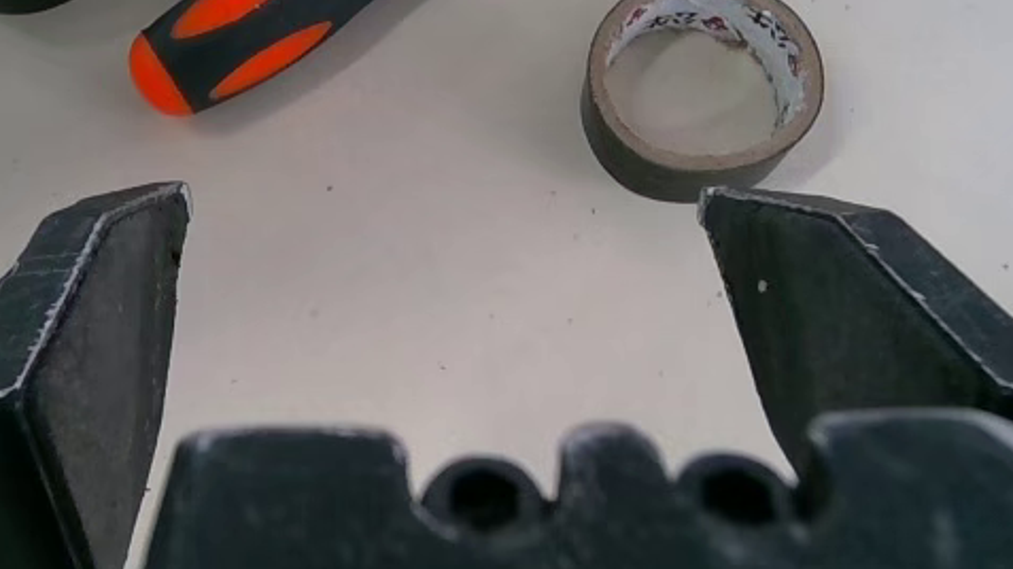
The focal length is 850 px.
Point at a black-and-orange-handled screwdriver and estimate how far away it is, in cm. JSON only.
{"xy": [236, 32], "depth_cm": 19.7}
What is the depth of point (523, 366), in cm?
18.7
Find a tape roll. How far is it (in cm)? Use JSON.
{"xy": [727, 9], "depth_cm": 20.2}
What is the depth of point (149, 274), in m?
0.088
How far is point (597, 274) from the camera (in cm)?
19.3
